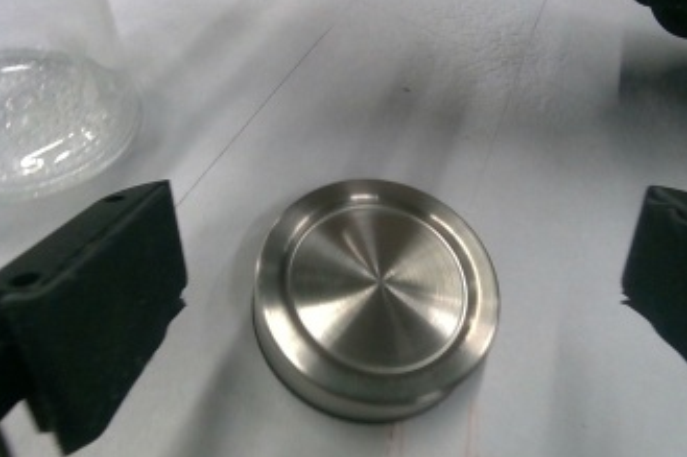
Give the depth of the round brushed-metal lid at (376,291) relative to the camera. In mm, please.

About 132 millimeters.

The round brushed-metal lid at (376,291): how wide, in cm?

About 7.0 centimeters.

